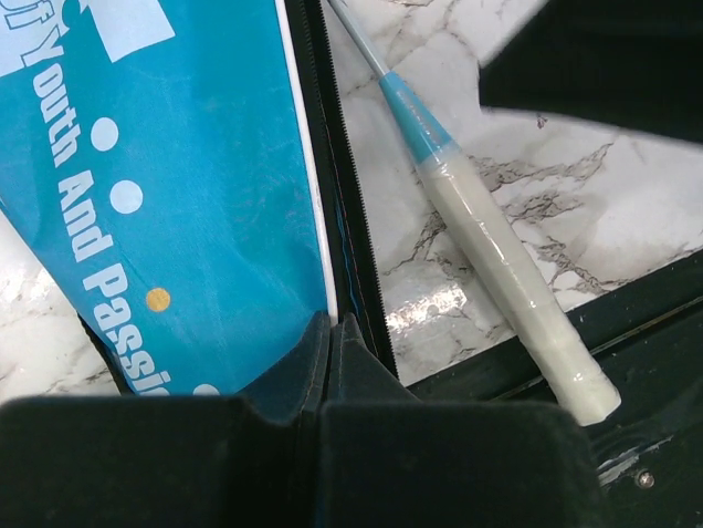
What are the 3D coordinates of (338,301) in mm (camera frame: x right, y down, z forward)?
(-4, 12, 139)

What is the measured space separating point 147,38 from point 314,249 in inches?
3.77

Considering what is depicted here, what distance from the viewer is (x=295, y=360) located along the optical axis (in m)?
0.10

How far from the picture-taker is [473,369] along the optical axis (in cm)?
23.9

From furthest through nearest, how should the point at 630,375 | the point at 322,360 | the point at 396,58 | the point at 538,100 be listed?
the point at 630,375
the point at 396,58
the point at 538,100
the point at 322,360

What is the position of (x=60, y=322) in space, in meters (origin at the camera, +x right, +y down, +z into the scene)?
(-0.135, 0.027, 0.199)

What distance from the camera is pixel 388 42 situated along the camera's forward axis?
0.751 ft

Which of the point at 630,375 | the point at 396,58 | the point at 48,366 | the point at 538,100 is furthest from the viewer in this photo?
the point at 630,375

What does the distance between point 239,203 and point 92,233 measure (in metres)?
0.06

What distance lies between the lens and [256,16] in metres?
0.14

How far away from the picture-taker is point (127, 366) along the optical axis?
15.8 cm

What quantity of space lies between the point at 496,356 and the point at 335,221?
14.6 centimetres

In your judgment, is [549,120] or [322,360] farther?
[549,120]

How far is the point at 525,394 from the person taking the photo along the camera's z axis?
24.4cm

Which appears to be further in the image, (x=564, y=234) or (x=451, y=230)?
(x=564, y=234)

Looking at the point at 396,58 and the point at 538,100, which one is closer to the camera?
the point at 538,100

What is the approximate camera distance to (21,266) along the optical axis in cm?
19.6

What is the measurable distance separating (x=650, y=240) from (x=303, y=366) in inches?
10.06

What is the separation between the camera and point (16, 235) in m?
0.20

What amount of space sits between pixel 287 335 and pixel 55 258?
3.73 inches

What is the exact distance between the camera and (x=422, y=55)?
232 mm

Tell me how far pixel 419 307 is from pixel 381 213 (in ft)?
0.18

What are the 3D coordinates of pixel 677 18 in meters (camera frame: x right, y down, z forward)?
(0.073, -0.055, 0.097)
